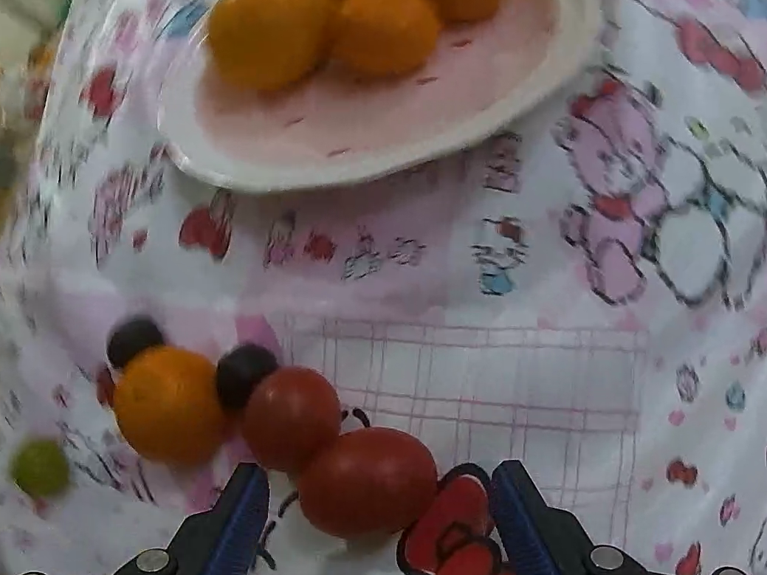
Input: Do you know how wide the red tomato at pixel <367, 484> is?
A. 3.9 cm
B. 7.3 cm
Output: A.
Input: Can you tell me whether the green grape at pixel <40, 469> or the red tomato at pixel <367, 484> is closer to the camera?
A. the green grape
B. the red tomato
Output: B.
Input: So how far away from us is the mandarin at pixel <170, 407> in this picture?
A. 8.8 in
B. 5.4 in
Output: B.
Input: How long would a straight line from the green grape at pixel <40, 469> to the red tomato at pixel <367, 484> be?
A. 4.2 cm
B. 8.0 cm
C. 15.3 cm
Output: C.
